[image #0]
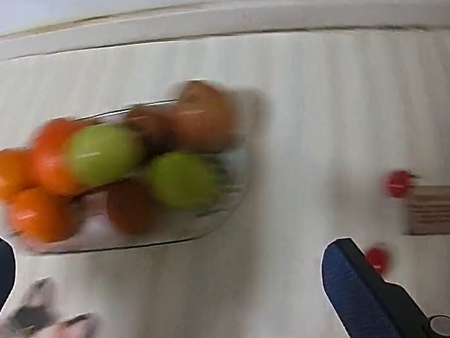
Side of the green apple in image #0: left.
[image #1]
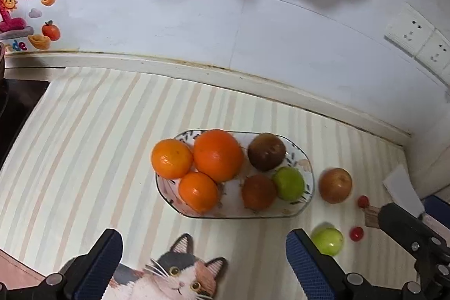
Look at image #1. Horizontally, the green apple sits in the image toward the right.
